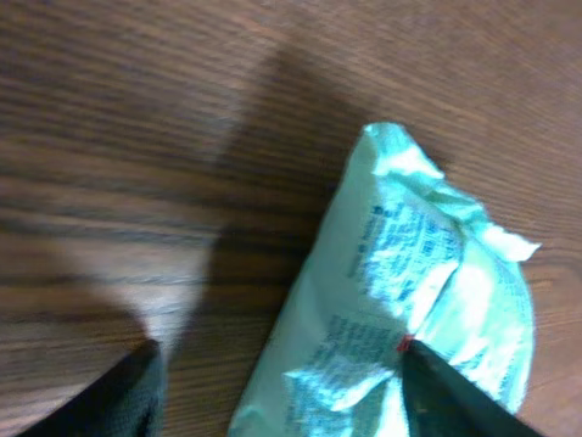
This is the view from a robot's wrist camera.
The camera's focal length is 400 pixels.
Input: Work out whether, in its camera frame, the gripper shifts up or down to point straight at the green wipes packet near (410, 273).
Output: up
Input: What's the z-distance of the green wipes packet near (410, 273) from the camera? Give it in cm. Leave out the unit.
Output: 8.4
Input: Q: lateral offset of the green wipes packet near (410, 273) from the end effector's fingertips. Give it in cm.
Output: right 2.9
